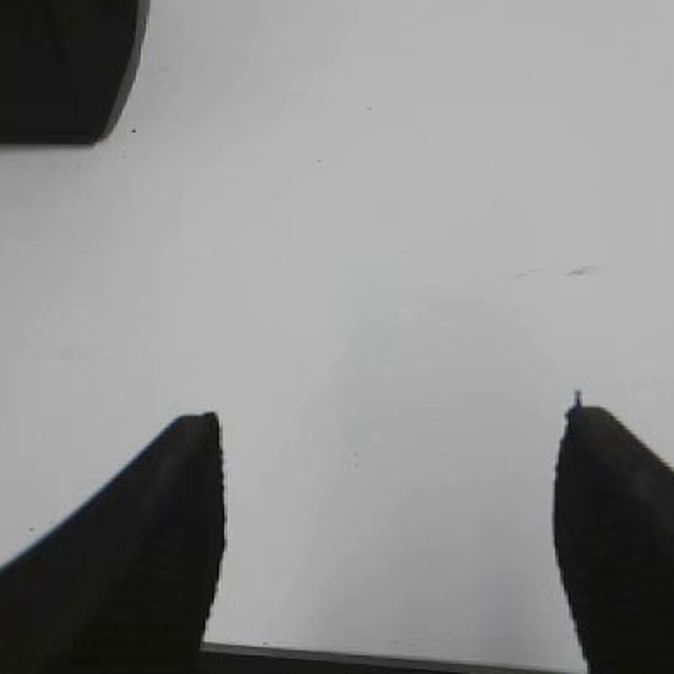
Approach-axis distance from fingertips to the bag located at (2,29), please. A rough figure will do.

Roughly 29 centimetres ahead of the tips.

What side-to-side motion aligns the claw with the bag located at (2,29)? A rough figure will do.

Looks like 16 centimetres to the left.

